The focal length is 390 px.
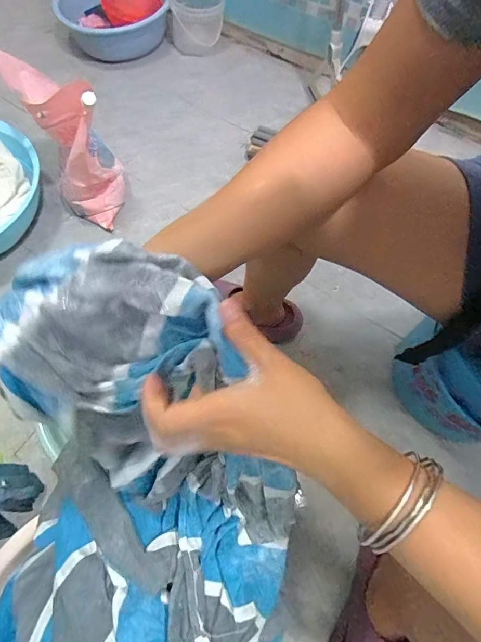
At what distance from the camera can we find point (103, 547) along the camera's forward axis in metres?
0.458

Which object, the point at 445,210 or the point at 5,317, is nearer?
the point at 5,317

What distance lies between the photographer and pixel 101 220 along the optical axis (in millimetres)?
858

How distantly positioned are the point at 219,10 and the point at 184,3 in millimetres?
99

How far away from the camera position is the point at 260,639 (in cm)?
47.8

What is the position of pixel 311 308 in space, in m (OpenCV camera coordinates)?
(0.146, -0.035, 0.835)

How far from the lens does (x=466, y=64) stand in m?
0.255

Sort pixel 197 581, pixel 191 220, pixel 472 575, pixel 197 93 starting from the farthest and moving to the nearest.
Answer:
pixel 197 93 > pixel 197 581 > pixel 191 220 > pixel 472 575

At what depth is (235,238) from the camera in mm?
308

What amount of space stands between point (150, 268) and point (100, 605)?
421mm

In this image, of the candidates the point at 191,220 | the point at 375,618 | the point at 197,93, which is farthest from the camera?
the point at 197,93

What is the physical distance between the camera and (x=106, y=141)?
3.127ft

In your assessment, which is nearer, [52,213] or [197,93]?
[52,213]

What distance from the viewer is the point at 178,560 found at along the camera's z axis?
44.0 cm

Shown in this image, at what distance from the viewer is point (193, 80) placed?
107.9cm

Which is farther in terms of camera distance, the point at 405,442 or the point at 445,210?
the point at 405,442

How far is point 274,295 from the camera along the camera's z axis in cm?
77.0

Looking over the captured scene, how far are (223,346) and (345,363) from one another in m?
0.595

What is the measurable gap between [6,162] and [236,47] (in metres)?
0.782

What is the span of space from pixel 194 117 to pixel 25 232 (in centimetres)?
54.8

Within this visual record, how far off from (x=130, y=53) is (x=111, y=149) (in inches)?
13.90

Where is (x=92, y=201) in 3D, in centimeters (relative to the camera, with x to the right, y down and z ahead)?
(-33.4, -27.4, 83.2)

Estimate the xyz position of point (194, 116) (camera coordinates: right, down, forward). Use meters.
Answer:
(-0.132, -0.583, 1.033)
